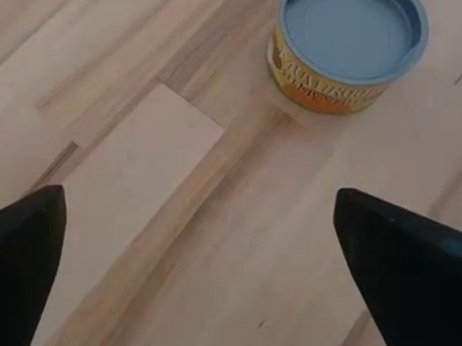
**Question:** Give me the side offset to the low blue-grey-topped can at (351, 36), measured from the fingertips. Give it in cm. Count right as positive.
**Answer:** 7.1

**Question:** Distance of the low blue-grey-topped can at (351, 36) from the lens (cm)?
**Answer:** 19.2

**Question:** What's the image-vertical offset of the low blue-grey-topped can at (351, 36) from the gripper's line in the wrist camera (cm)? Count down as positive.
**Answer:** -3.3

